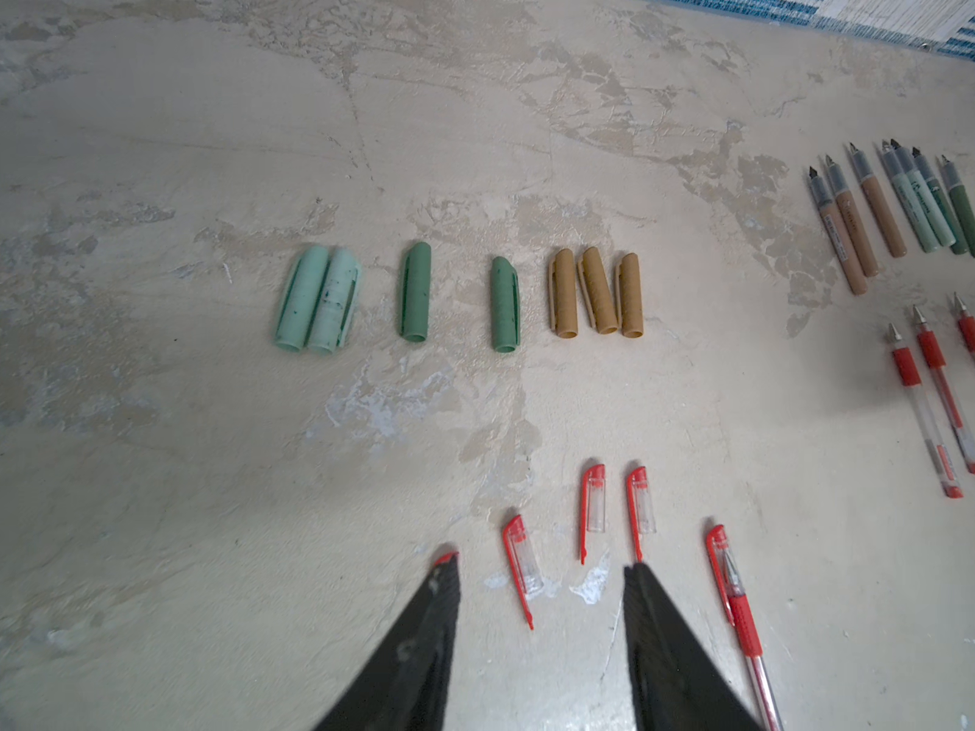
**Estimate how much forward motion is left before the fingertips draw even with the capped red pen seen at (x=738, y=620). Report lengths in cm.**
Around 8.5 cm.

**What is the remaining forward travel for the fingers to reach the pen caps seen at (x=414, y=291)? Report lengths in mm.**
Around 171 mm.

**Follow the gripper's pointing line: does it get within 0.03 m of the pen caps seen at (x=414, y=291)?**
No.

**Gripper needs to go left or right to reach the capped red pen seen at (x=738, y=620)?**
Right.

